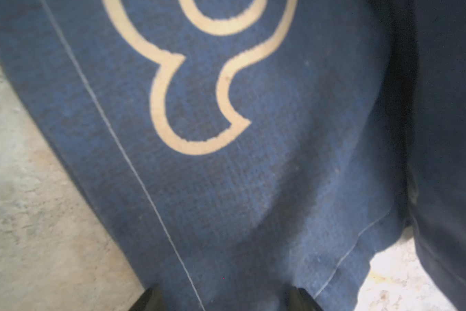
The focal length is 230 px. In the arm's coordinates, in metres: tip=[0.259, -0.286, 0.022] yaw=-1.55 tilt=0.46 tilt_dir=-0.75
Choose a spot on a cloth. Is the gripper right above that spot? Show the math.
Cloth: pixel (244, 91)
Going straight down, the gripper lands at: (228, 282)
Offset right in the picture ≈ 0.006 m
Offset up in the picture ≈ 0.074 m
Picture right, in the arm's axes = (cos(yaw), sin(yaw)) = (cos(-1.55), sin(-1.55)) = (0.021, -1.000)
Picture up, in the arm's axes = (-sin(yaw), cos(yaw)) = (1.000, 0.021)
Move = offset right × picture right + offset up × picture up = 0.006 × (0.021, -1.000) + 0.074 × (1.000, 0.021) = (0.074, -0.004) m
New position = tip + move = (0.259, -0.286) + (0.074, -0.004) = (0.333, -0.290) m
Distance to move = √(0.074² + (-0.004)²) = 0.074 m
Lined up (within 0.02 m)? 0.074 ≥ 0.02, so no
